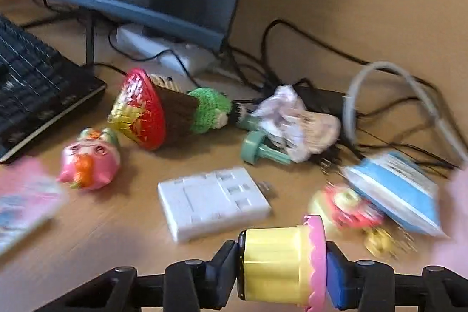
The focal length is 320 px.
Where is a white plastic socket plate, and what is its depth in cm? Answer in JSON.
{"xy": [212, 202], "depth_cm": 22.4}
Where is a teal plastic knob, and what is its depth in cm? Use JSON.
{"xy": [258, 145], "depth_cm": 28.2}
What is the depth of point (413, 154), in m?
0.38
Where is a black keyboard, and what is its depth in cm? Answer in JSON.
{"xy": [19, 85], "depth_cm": 22.6}
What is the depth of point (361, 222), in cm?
25.3
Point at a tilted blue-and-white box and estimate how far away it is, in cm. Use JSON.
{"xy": [394, 192], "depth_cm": 25.2}
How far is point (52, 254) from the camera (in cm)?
16.6
